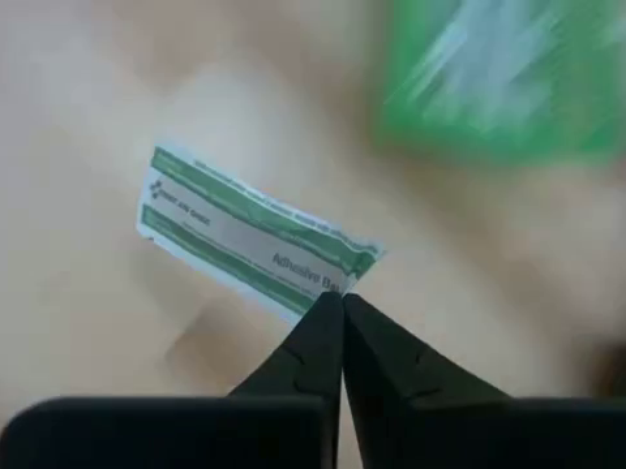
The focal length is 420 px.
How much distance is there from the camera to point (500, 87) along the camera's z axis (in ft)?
0.65

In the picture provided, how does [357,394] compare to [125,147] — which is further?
[125,147]

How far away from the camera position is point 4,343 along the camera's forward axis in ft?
0.50

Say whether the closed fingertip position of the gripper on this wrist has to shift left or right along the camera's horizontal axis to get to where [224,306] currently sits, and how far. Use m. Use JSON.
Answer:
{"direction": "left", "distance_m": 0.044}

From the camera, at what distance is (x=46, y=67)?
0.553 feet

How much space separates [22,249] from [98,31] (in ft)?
0.31

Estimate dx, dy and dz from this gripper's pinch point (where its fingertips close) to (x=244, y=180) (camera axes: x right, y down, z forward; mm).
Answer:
(-38, -43, 75)

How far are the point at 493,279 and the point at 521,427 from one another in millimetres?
190

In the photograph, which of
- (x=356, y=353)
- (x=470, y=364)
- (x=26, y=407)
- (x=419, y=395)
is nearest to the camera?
(x=419, y=395)

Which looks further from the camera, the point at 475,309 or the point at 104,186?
the point at 475,309

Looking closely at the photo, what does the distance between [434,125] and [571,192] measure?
3.81 inches

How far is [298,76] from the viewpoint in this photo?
0.20 meters

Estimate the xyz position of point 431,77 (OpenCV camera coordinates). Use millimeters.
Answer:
(54, -72, 196)

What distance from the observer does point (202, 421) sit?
0.04 m

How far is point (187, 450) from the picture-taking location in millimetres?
36

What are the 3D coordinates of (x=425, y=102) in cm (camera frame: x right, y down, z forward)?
(5.1, -6.0, 19.4)

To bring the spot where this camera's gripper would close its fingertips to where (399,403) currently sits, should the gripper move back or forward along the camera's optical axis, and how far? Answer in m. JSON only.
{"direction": "back", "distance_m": 0.048}

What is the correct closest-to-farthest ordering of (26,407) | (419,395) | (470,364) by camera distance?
(419,395), (26,407), (470,364)

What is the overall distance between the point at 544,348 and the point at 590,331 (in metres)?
0.03

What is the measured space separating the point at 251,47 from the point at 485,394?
181mm

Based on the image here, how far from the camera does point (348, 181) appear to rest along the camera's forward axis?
0.20m

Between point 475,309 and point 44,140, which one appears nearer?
point 44,140

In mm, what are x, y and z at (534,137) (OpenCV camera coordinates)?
(103, -45, 199)

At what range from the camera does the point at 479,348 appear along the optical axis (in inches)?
8.05

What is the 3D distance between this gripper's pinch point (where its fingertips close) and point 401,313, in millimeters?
94

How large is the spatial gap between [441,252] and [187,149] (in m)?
0.13

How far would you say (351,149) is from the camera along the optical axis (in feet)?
0.66
